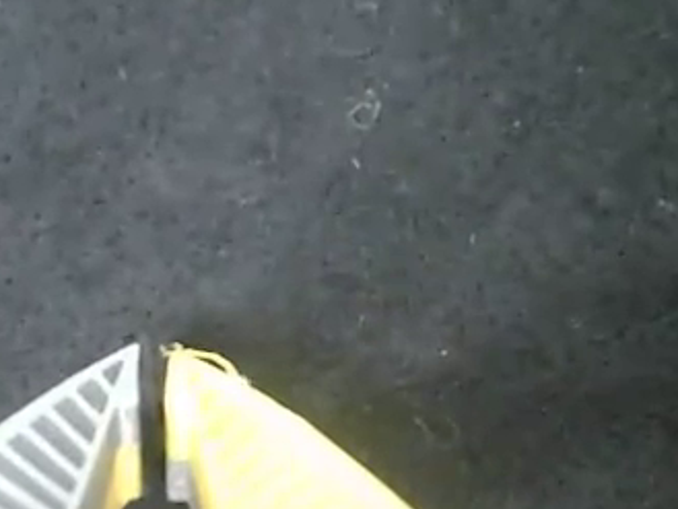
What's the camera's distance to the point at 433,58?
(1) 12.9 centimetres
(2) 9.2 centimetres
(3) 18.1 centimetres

1

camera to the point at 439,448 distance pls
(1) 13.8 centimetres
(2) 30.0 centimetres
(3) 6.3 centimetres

1

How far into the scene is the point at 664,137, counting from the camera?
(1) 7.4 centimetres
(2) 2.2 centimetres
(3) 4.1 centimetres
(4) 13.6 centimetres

4

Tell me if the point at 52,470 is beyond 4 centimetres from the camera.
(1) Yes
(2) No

1

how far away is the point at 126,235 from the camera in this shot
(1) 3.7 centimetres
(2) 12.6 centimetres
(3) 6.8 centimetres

2

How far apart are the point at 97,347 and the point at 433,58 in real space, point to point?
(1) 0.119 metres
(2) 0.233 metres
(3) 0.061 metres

3

